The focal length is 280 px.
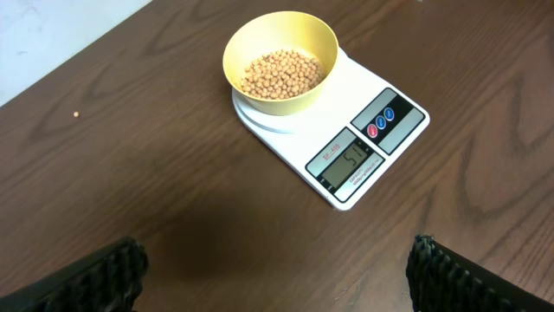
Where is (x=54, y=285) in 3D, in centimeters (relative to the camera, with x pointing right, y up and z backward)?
(-5.2, -3.0, -6.4)

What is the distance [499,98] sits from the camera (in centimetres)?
32.7

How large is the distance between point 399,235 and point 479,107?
7.30 inches

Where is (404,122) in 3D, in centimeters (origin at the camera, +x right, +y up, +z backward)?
(13.9, 3.8, -30.9)

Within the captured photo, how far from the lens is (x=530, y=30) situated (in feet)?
1.20

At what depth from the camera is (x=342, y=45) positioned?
0.39 m

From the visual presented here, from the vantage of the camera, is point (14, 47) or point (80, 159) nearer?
point (80, 159)

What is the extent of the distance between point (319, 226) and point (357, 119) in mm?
124

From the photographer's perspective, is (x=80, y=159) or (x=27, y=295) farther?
(x=80, y=159)

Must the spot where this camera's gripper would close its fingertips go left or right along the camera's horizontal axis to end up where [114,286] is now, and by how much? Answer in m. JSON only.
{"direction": "left", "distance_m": 0.045}

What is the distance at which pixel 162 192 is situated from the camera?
1.058 feet

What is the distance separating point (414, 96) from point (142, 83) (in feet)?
1.21

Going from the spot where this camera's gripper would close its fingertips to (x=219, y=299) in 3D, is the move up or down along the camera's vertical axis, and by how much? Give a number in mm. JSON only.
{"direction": "down", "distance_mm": 102}

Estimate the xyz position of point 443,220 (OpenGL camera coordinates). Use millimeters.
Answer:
(162, -63, -275)

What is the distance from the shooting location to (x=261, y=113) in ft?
1.01

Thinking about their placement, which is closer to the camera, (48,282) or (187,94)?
(48,282)

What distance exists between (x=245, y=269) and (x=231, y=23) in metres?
0.36

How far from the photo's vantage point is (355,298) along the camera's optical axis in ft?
0.83

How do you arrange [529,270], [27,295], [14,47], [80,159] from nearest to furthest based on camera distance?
[27,295] → [529,270] → [80,159] → [14,47]

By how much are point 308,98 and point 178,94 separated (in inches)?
7.99

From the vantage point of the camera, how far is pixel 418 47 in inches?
14.76

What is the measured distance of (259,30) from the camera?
316 millimetres

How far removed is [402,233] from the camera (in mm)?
274

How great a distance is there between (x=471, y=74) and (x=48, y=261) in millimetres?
538

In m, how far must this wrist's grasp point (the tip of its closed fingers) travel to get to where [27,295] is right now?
0.06

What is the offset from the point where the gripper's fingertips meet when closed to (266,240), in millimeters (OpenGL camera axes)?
(-12, -51, -191)

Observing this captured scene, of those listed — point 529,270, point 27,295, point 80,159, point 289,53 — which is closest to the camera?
point 27,295
